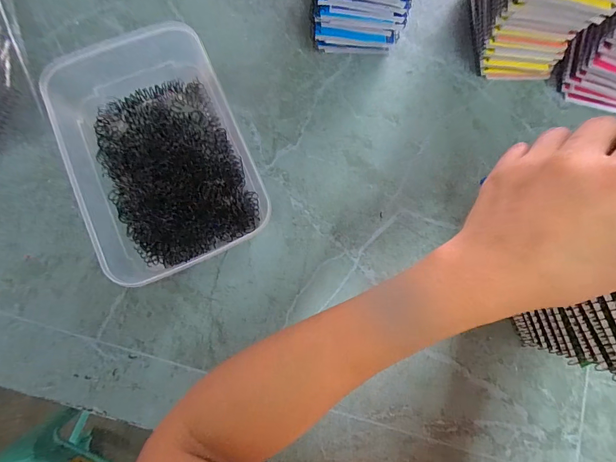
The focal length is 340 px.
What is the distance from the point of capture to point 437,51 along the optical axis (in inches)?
17.11

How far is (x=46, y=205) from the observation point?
15.25 inches

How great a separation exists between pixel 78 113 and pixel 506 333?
520mm

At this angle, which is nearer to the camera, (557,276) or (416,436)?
(557,276)

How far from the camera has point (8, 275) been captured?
0.380 meters

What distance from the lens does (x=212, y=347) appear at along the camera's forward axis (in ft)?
1.177

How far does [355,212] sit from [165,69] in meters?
0.276

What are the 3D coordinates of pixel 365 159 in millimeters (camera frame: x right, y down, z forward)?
(68, -83, 400)

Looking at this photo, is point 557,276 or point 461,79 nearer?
point 557,276

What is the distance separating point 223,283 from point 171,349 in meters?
0.085

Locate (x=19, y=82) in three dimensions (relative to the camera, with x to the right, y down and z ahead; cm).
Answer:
(-34.7, -17.9, 41.0)

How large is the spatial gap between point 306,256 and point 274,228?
47mm

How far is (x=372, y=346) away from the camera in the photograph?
187 millimetres

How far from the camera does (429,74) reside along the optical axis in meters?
0.428

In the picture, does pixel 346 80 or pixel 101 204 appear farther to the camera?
pixel 346 80

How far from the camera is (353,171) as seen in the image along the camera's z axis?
397 mm

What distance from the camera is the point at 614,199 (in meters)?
0.149

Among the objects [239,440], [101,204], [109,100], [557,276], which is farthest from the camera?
[109,100]

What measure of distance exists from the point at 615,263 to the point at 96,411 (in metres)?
0.444

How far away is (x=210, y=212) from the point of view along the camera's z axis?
345 mm

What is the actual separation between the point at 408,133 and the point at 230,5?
0.281 meters

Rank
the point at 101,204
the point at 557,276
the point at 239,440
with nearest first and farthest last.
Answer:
the point at 557,276
the point at 239,440
the point at 101,204

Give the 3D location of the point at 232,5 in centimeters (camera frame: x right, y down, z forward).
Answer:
(-9.6, -28.9, 43.6)
